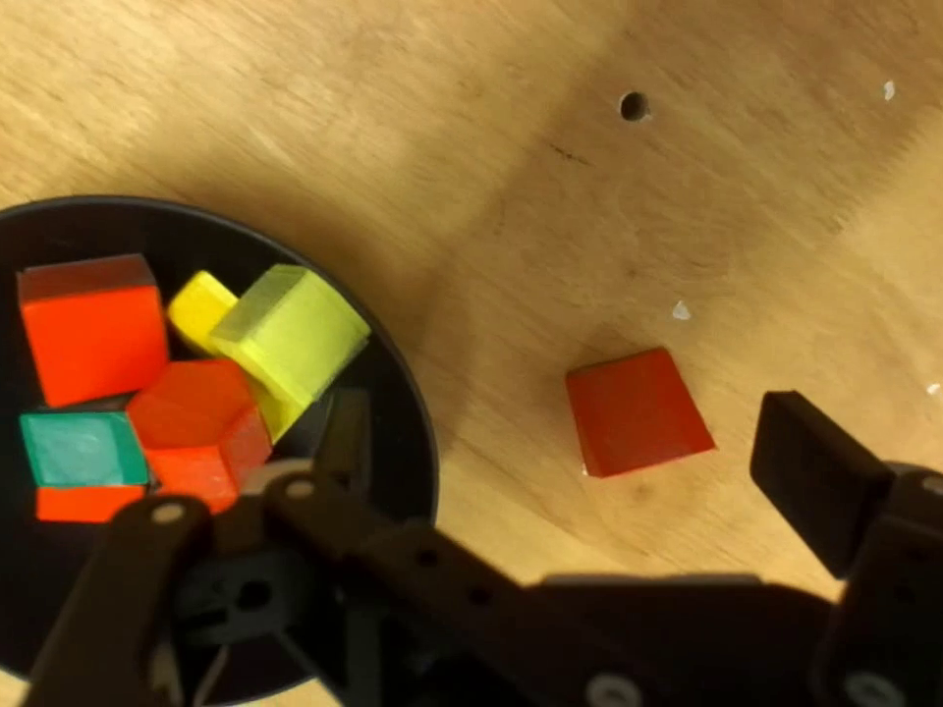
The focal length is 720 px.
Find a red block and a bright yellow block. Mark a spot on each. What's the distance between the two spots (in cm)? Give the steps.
Red block: pixel (636, 413), depth ≈ 25.5 cm
Bright yellow block: pixel (203, 302), depth ≈ 23.5 cm
Difference in the image plane ≈ 15.1 cm
Depth difference = 25.5 − 23.5 = 2.0 cm
Total distance = √(difference in the image plane² + depth difference²) = √(15.1² + 2.0²) = 15.2 cm
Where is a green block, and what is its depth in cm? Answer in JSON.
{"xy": [85, 453], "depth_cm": 22.8}
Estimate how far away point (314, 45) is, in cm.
22.9
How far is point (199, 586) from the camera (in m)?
0.103
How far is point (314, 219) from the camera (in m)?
0.249
